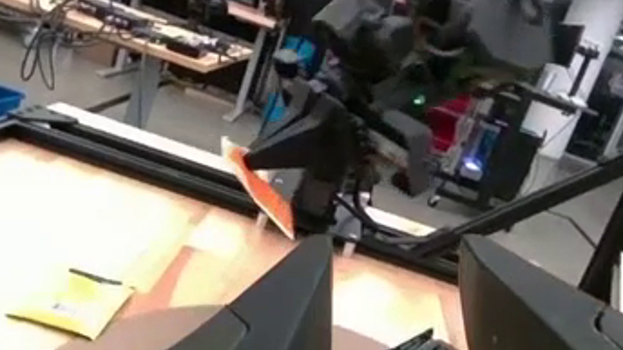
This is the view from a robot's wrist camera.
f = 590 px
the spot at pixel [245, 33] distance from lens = 3.59m
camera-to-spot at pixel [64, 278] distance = 0.47m
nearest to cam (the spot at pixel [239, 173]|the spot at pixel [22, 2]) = The spot at pixel [239, 173]
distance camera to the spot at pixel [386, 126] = 0.39m
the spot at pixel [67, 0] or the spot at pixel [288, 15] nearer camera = The spot at pixel [67, 0]
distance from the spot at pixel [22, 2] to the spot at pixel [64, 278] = 1.75m
